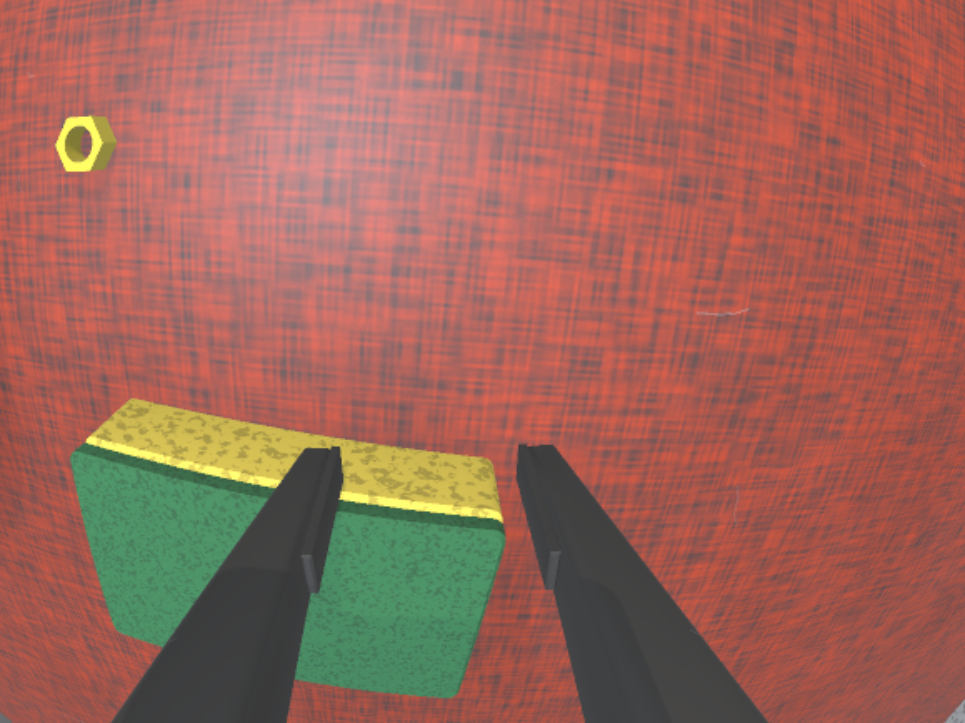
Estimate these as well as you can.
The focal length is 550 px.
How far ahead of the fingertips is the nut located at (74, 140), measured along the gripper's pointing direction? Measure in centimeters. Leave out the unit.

2.3

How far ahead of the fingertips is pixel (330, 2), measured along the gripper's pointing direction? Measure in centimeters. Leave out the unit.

2.5

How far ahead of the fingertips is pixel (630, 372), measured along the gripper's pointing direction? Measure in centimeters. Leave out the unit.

2.3

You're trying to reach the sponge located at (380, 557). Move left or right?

left

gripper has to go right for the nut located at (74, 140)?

nope

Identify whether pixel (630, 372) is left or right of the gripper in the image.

right

